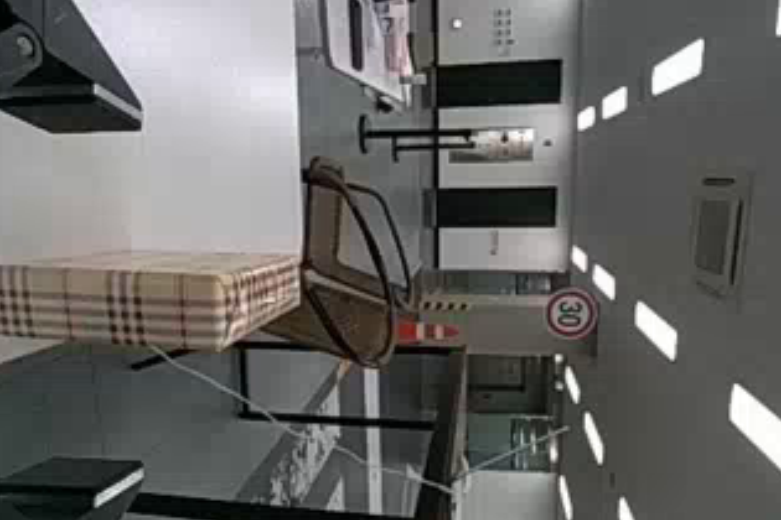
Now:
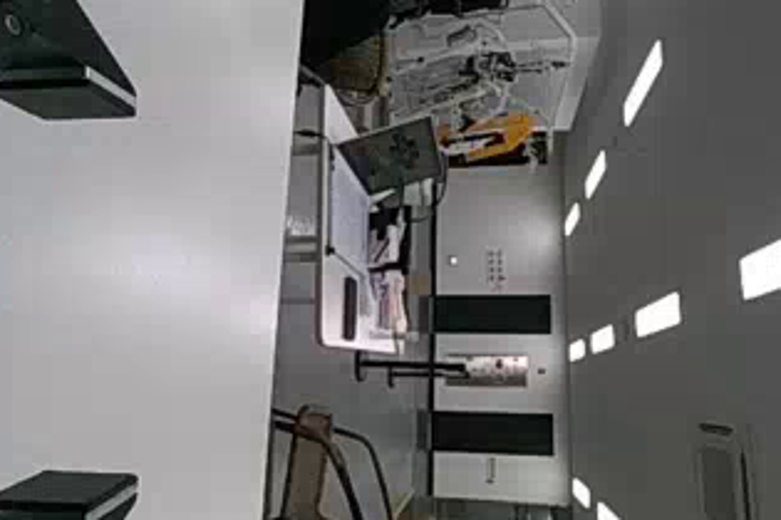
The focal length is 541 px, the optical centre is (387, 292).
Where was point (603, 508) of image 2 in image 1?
[599, 270]
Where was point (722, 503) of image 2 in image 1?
[713, 251]
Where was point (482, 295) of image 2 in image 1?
[488, 63]
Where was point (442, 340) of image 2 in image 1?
[446, 117]
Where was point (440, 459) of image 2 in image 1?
[445, 234]
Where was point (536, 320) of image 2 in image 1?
[546, 88]
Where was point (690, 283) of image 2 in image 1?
[719, 26]
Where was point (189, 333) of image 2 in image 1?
out of view
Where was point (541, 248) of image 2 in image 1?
[554, 5]
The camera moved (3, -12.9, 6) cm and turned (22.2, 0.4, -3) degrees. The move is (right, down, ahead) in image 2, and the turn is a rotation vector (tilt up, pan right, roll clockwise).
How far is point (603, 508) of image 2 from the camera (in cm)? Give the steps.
Match in image 1: (599, 270)
Lens distortion: small
Corrected for the turn = (599, 270) rotated by (-22.2, -0.4, 3) degrees = (604, 499)
Disparity in y = 499 - 508 = -9 px, too small to triangulate
Estimated depth: about 680.8 cm
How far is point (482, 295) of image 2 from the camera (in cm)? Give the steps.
Match in image 1: (488, 63)
Lens distortion: small
Corrected for the turn = (488, 63) rotated by (-22.2, -0.4, 3) degrees = (482, 290)
Disparity in y = 290 - 295 = -5 px, too small to triangulate
Estimated depth: about 887.2 cm
